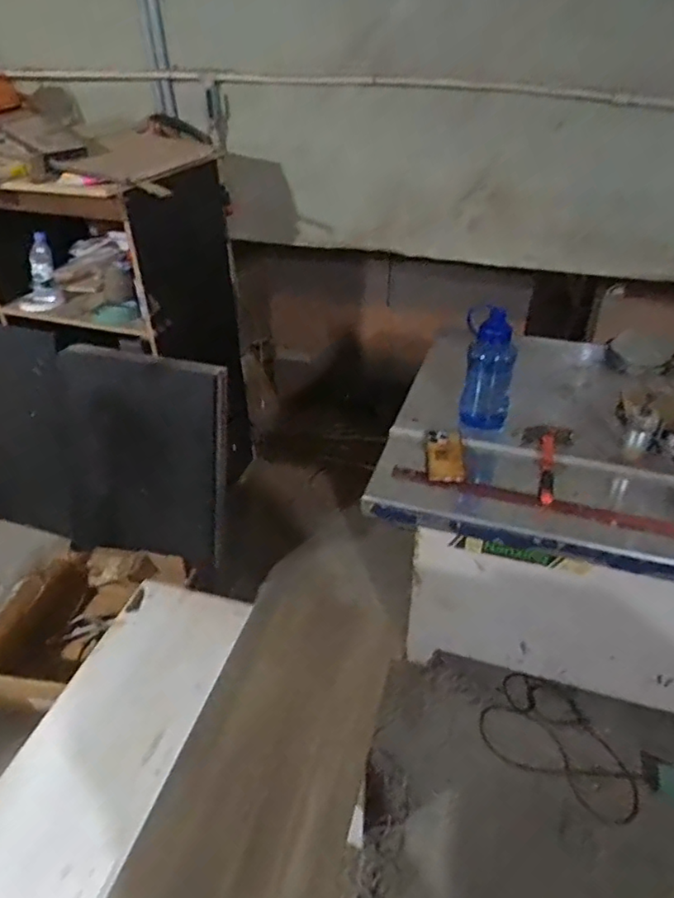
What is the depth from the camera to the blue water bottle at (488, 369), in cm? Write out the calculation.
Edge pixels: (495, 307), (482, 431)
Real span across the line of sight ~ 28.5 cm
Apparent span = sqrt((495 - 482)**2 + (431 - 307)**2) = 125 px
Focal length ~ 580 px
Depth = focal length * real span / apparent span = 580 * 28.5 / 125 = 132.2 cm
